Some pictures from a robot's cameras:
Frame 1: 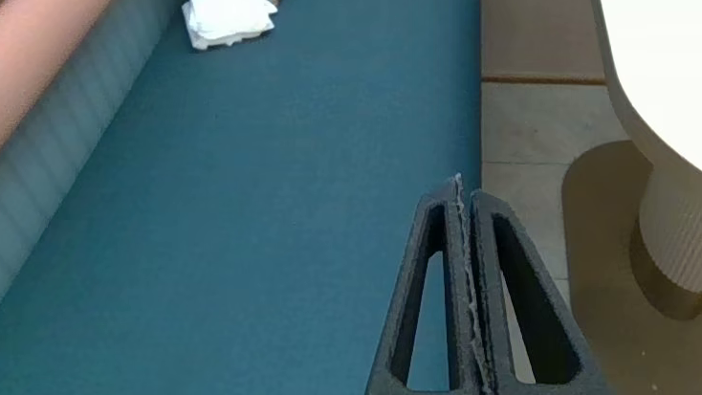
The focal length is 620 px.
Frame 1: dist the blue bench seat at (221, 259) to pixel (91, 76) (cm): 35.1
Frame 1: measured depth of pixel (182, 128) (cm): 87.2
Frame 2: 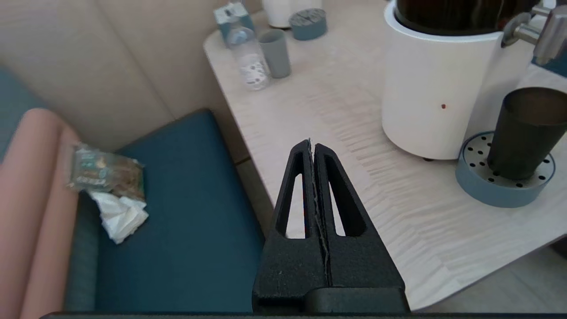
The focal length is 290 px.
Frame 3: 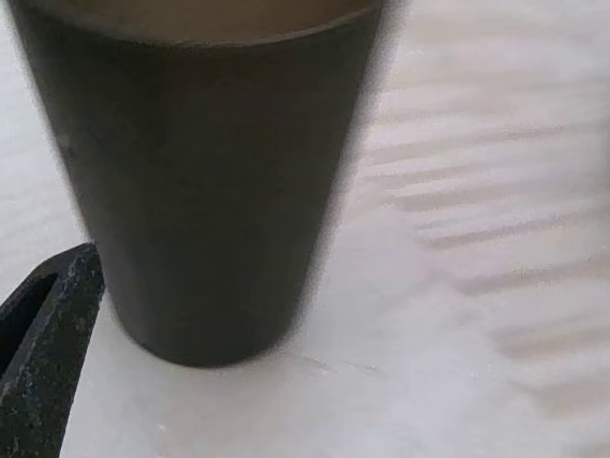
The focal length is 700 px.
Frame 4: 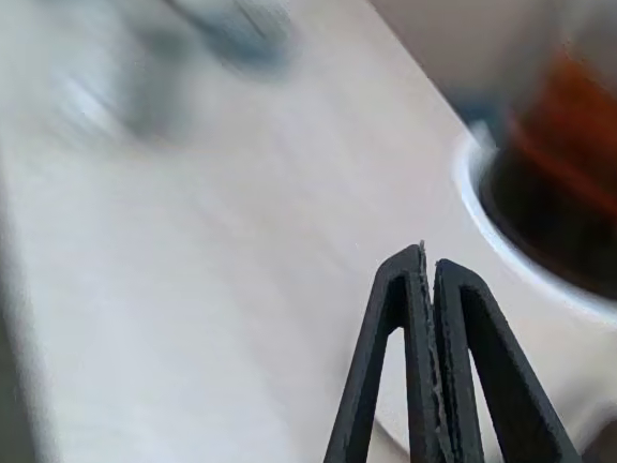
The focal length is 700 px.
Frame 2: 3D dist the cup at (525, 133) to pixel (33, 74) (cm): 140.8
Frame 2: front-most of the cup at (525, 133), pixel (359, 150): cup at (525, 133)
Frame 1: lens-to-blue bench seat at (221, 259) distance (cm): 70.1
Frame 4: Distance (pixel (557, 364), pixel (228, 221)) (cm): 41.6
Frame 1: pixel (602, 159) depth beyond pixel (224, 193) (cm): 66.9
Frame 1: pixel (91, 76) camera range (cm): 87.1
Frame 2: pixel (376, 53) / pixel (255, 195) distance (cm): 91.0
